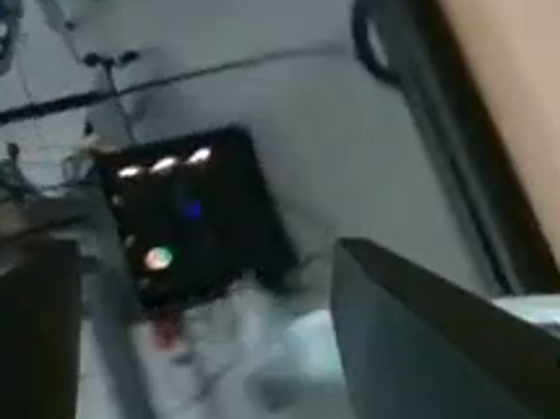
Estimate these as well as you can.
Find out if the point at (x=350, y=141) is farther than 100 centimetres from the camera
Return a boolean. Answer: True
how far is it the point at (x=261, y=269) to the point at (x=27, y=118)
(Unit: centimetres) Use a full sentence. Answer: The Euclidean distance from the point at (x=261, y=269) to the point at (x=27, y=118) measures 130.1 centimetres.
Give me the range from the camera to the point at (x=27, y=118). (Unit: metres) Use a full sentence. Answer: Measured from the camera, the point at (x=27, y=118) is 3.171 metres away.
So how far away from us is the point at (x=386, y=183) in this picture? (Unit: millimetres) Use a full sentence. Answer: In camera coordinates, the point at (x=386, y=183) has a depth of 1945 millimetres.
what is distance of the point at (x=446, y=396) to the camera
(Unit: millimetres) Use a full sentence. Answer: The point at (x=446, y=396) sits 82 millimetres from the camera.
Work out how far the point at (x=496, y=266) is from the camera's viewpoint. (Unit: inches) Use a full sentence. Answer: From the lens, the point at (x=496, y=266) is about 14.4 inches away.
